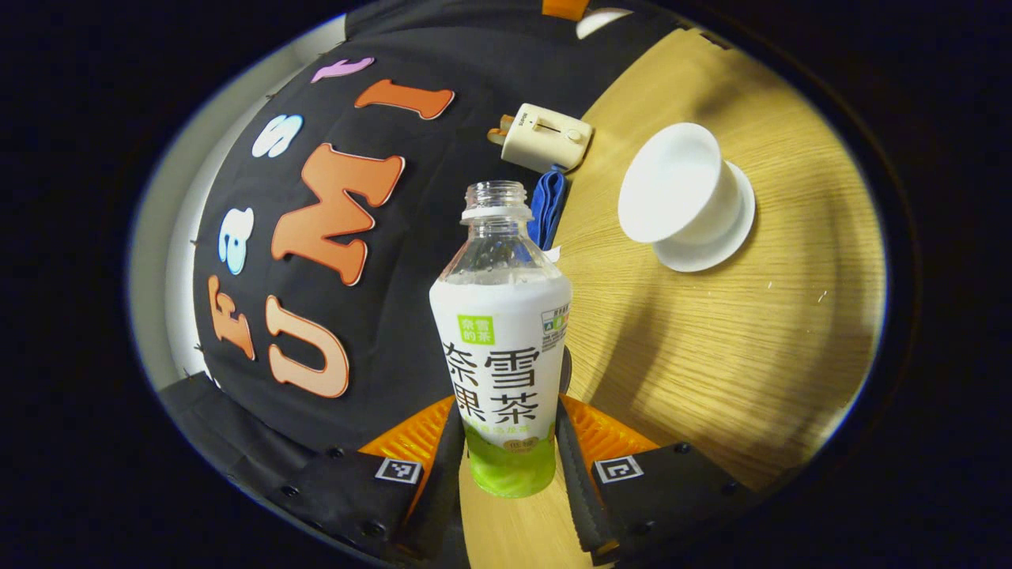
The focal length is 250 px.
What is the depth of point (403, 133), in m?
0.504
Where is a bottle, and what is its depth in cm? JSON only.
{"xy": [500, 293], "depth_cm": 8.2}
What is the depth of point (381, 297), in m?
0.516
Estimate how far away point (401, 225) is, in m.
0.509
